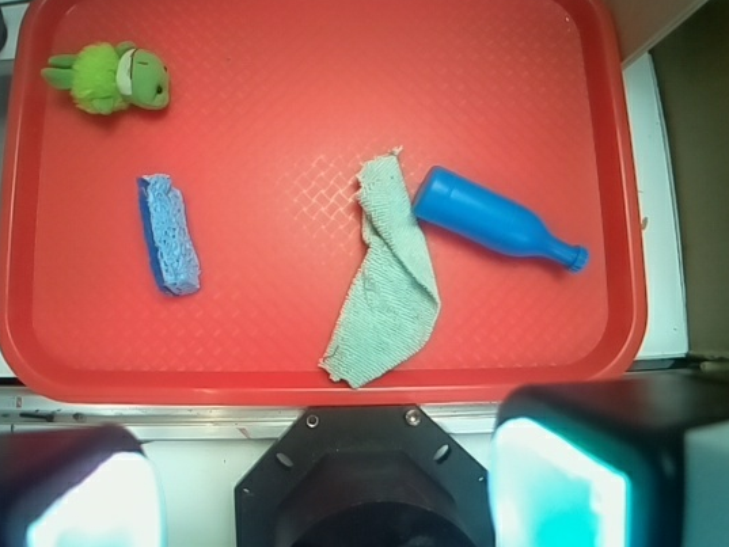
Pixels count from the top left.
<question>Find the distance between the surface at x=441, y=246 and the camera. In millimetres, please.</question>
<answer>272 millimetres</answer>
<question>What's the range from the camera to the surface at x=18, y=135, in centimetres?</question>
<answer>25.8 centimetres</answer>
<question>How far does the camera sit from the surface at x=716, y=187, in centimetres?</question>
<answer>27.0 centimetres</answer>
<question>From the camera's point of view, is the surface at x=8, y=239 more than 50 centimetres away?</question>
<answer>No</answer>
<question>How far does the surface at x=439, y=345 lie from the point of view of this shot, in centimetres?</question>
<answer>27.0 centimetres</answer>
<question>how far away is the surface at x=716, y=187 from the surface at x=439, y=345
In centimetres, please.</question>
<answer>19.5 centimetres</answer>
